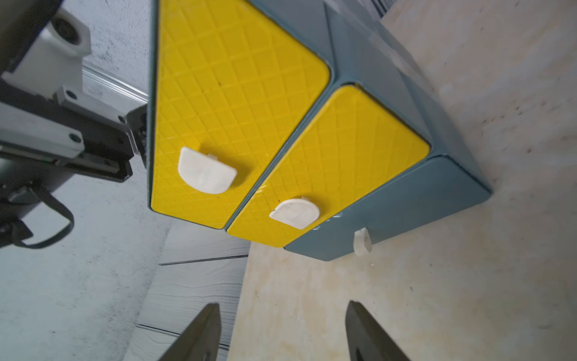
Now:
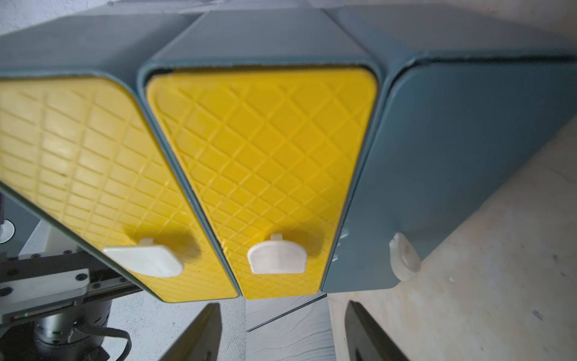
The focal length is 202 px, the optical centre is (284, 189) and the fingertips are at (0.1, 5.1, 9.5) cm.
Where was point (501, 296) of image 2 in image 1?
[397, 278]
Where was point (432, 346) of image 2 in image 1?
[340, 299]
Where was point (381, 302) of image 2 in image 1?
[309, 269]
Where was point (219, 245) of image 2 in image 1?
[259, 186]
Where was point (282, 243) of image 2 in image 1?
[313, 205]
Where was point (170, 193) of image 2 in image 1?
[275, 139]
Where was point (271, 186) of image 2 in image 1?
[337, 170]
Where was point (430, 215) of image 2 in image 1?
[387, 225]
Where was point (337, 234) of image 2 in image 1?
[335, 213]
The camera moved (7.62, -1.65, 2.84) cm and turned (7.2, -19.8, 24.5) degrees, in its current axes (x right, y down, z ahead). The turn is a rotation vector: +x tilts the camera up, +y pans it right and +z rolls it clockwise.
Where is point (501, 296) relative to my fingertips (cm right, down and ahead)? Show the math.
Same point in image 1: (397, 278)
Lens distortion: small, but non-square pixels can throw off triangulation
Depth by eye ≈ 10.1 cm
Right of the camera ≈ 10.9 cm
Down from the camera ≈ 5.0 cm
Offset = (right, down, depth) - fingertips = (10.9, 5.0, 10.1) - (0.1, 5.1, 9.5) = (10.8, -0.1, 0.6) cm
Between the fingers? no
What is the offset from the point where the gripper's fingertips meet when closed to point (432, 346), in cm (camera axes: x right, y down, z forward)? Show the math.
Same point in image 1: (340, 299)
Lens distortion: small, but non-square pixels can throw off triangulation
Depth by eye ≈ 15.1 cm
Right of the camera ≈ 11.1 cm
Down from the camera ≈ 10.9 cm
Offset = (right, down, depth) - fingertips = (11.1, 10.9, 15.1) - (0.1, 5.1, 9.5) = (11.0, 5.8, 5.6) cm
Between the fingers? no
